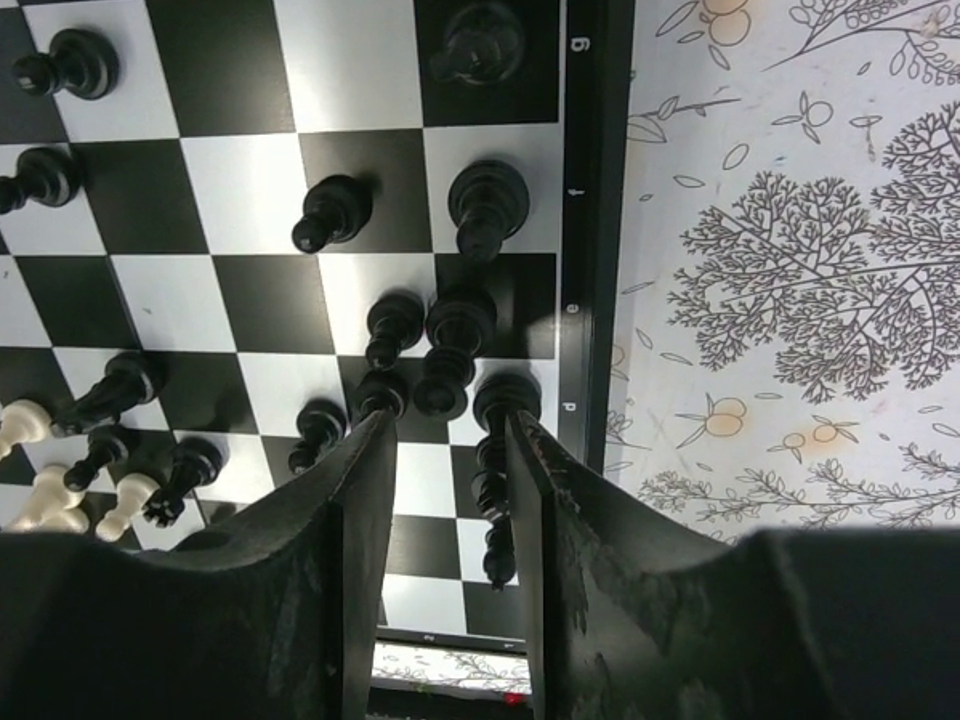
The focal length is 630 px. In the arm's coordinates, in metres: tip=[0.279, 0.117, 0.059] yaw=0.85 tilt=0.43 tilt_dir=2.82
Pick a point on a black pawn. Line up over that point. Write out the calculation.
Black pawn: pixel (47, 178)
Spot straight below the gripper: (450, 414)
Gap right in the picture ≈ -0.108 m
Gap up in the picture ≈ 0.052 m
Picture right, in the arm's axes = (cos(yaw), sin(yaw)) = (cos(0.85), sin(0.85)) = (0.660, 0.751)
Picture up, in the arm's axes = (-sin(yaw), cos(yaw)) = (-0.751, 0.660)
Move = gap right · picture right + gap up · picture up = -0.108 · (0.660, 0.751) + 0.052 · (-0.751, 0.660) = (-0.110, -0.047) m
Goal = tip + move = (0.279, 0.117) + (-0.110, -0.047) = (0.169, 0.070) m
Distance to move = √((-0.110)² + (-0.047)²) = 0.120 m
Lined up to begin with (within 0.02 m)? 0.120 ≥ 0.02, so no
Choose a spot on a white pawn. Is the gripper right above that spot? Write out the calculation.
White pawn: pixel (24, 419)
Spot straight below the gripper: (450, 414)
Gap right in the picture ≈ -0.151 m
Gap up in the picture ≈ -0.031 m
Picture right, in the arm's axes = (cos(yaw), sin(yaw)) = (cos(0.85), sin(0.85)) = (0.660, 0.751)
Picture up, in the arm's axes = (-sin(yaw), cos(yaw)) = (-0.751, 0.660)
Move = gap right · picture right + gap up · picture up = -0.151 · (0.660, 0.751) + (-0.031) · (-0.751, 0.660) = (-0.076, -0.134) m
Goal = tip + move = (0.279, 0.117) + (-0.076, -0.134) = (0.203, -0.017) m
Distance to move = √((-0.076)² + (-0.134)²) = 0.154 m
Lined up (within 0.02 m)? 0.154 ≥ 0.02, so no
